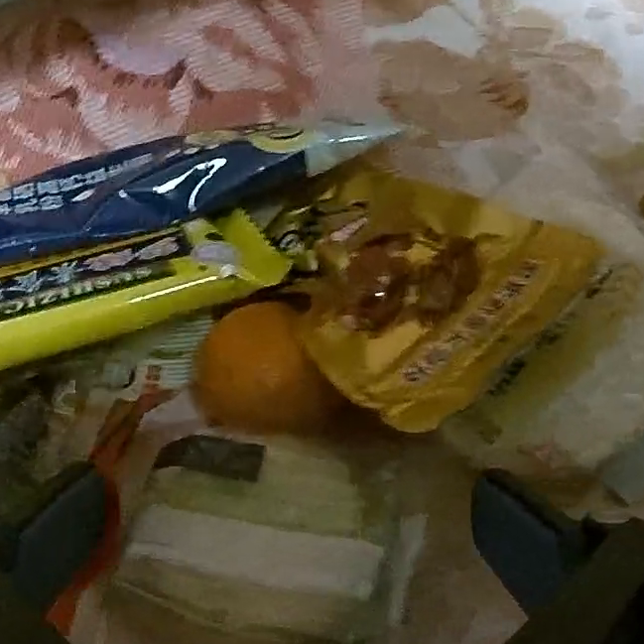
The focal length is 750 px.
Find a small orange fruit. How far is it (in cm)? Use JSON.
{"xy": [256, 370], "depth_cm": 16.8}
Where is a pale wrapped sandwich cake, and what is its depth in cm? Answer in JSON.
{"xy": [261, 544], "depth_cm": 14.1}
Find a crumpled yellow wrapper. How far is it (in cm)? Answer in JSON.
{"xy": [433, 299], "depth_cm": 16.7}
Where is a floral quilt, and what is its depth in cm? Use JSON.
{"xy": [628, 38], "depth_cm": 28.8}
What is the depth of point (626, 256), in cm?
16.9
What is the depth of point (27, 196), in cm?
20.4
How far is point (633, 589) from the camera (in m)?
0.075
